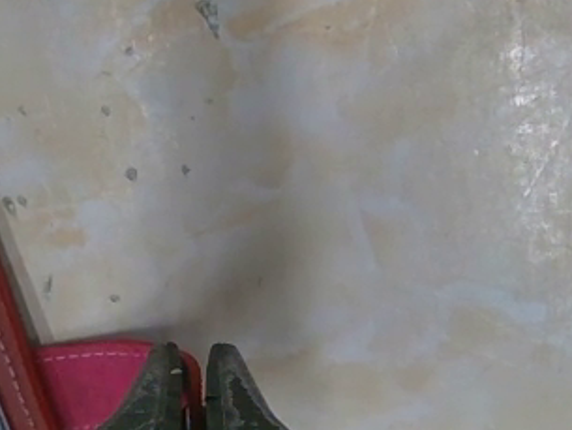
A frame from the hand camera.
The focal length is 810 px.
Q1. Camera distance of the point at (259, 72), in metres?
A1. 0.142 m

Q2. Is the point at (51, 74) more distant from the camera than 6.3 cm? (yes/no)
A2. yes

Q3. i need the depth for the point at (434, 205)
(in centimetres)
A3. 14.9 cm

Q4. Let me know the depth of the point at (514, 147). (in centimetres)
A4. 14.6 cm

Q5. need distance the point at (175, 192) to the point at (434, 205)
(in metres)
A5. 0.047 m

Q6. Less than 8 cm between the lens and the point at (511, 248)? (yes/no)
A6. no

